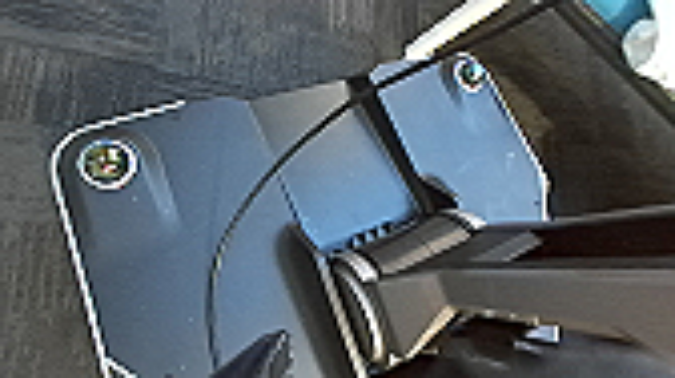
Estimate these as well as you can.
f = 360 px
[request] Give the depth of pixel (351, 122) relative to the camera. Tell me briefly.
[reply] In camera coordinates, pixel (351, 122) has a depth of 21.0 inches.
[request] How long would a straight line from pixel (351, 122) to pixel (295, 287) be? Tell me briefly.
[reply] The Euclidean distance from pixel (351, 122) to pixel (295, 287) measures 10.2 inches.
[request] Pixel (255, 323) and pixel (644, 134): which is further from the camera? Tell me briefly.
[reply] Of the pair pixel (255, 323) and pixel (644, 134), the one farther out is pixel (644, 134).
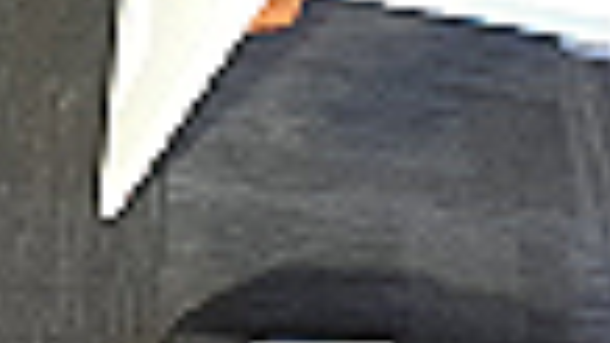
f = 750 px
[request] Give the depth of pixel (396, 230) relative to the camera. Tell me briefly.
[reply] In camera coordinates, pixel (396, 230) has a depth of 38.5 inches.
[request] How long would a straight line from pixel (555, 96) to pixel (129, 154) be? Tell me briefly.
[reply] The Euclidean distance from pixel (555, 96) to pixel (129, 154) measures 28.8 inches.
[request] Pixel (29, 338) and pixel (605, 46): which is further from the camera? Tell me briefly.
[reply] Of the pair pixel (29, 338) and pixel (605, 46), the one farther out is pixel (605, 46).
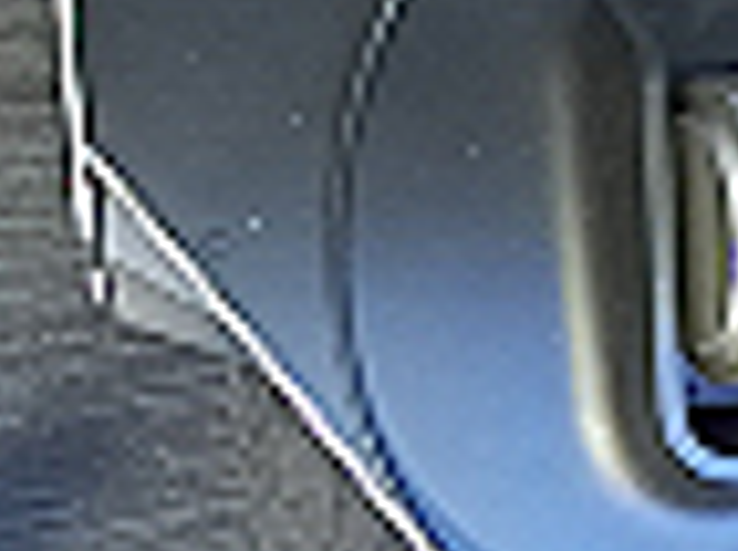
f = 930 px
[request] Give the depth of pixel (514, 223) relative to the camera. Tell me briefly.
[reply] In camera coordinates, pixel (514, 223) has a depth of 15.8 inches.
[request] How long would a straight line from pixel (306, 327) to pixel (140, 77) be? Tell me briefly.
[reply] The Euclidean distance from pixel (306, 327) to pixel (140, 77) measures 4.6 inches.
